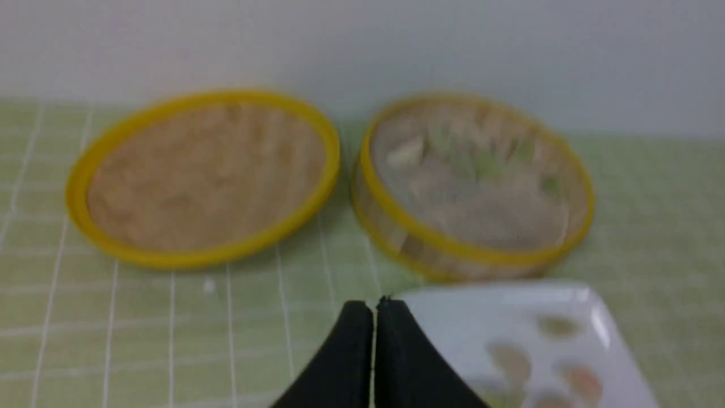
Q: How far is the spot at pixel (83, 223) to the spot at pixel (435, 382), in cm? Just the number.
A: 44
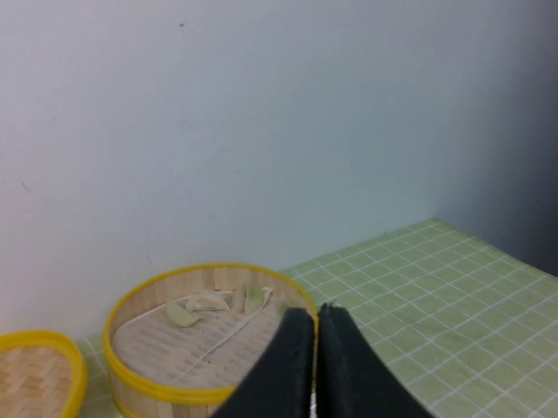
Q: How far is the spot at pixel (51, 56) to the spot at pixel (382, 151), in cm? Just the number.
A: 55
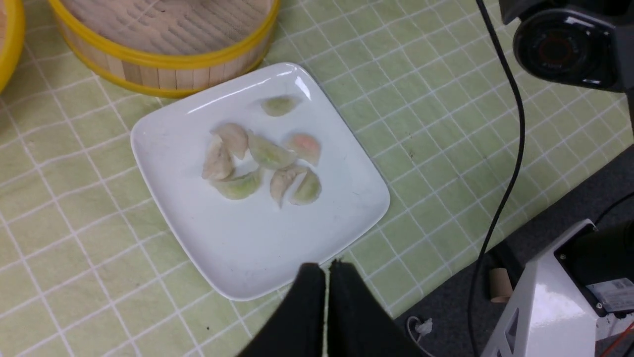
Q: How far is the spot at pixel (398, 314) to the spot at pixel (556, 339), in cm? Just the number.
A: 20
